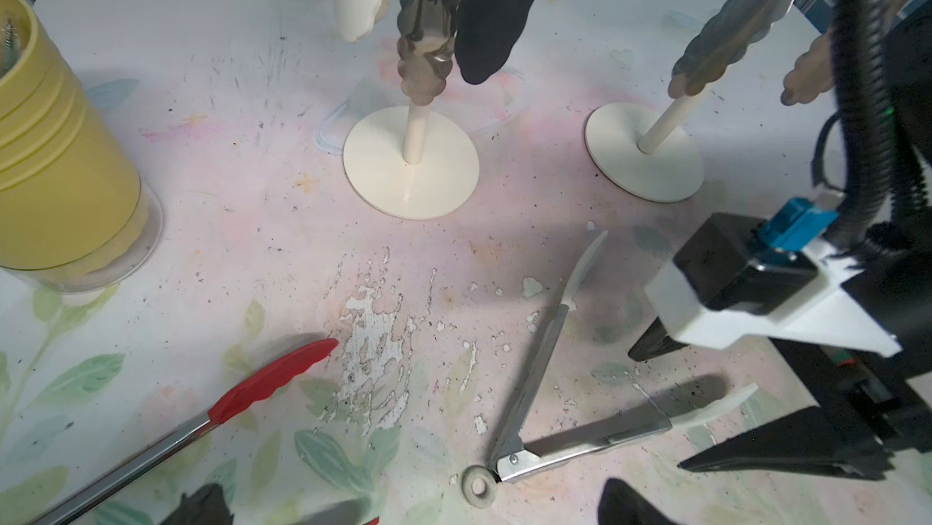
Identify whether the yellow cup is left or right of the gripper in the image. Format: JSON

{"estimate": "left"}

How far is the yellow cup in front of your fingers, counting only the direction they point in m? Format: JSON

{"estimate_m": 0.136}

